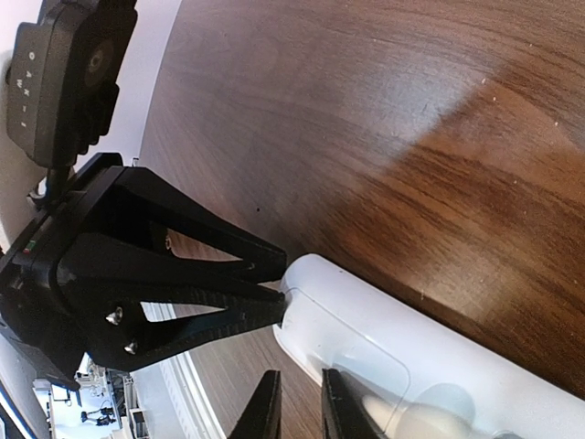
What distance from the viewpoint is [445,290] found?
88 mm

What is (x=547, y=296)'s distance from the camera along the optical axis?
0.204ft

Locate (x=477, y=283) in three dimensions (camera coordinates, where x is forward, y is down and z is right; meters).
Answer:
(0.079, 0.019, 0.053)

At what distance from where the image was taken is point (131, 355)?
10.7 cm

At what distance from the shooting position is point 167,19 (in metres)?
0.47

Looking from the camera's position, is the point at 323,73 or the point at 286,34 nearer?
the point at 323,73

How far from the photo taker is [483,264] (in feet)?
0.26

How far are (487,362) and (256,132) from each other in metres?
0.17

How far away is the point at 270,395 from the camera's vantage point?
0.243 ft

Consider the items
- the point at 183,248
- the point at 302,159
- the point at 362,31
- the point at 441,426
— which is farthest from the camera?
the point at 183,248

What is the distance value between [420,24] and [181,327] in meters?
0.15

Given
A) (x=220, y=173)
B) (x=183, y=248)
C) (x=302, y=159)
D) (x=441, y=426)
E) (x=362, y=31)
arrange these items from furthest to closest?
1. (x=183, y=248)
2. (x=220, y=173)
3. (x=302, y=159)
4. (x=362, y=31)
5. (x=441, y=426)

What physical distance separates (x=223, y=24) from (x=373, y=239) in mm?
256

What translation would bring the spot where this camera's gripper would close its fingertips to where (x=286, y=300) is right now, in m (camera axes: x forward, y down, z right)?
(0.023, -0.023, -0.006)

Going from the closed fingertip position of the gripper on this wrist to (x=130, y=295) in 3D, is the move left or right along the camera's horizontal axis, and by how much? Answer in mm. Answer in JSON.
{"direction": "left", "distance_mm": 55}

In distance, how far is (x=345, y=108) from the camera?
0.412 feet

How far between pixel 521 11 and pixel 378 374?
0.12 metres

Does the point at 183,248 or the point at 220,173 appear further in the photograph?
the point at 183,248

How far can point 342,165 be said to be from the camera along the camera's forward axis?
126 mm

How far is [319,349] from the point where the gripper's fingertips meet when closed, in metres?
0.01

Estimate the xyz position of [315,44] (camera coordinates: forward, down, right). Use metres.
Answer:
(0.142, -0.088, 0.010)

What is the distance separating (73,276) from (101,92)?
2.52 inches

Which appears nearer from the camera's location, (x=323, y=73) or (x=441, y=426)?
(x=441, y=426)

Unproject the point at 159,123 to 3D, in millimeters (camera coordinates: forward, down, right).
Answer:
(427, -143, -209)

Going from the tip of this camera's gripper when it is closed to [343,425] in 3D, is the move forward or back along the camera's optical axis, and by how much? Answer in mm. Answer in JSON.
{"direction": "back", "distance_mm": 32}

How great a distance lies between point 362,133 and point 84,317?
125mm

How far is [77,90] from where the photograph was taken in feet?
0.23
